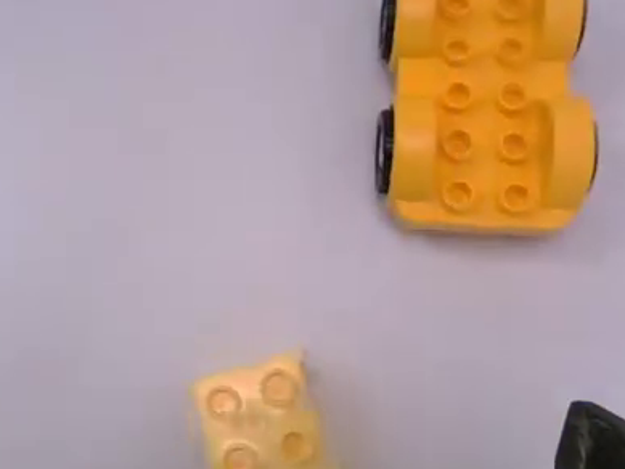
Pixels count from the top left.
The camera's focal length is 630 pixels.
Q: How far is the surface at (510,74) from where the picture was taken? Use cm. Return JSON.
A: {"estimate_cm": 20.0}
Q: please estimate depth for the loose yellow block seen at (269,447)
Use cm. Return JSON.
A: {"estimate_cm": 17.1}
Q: How far is the surface at (118,257) from where the picture was taken? Use cm. Return JSON.
A: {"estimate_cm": 20.5}
Q: For this image, determine the depth of the surface at (477,437). Use cm. Return JSON.
A: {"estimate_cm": 19.2}
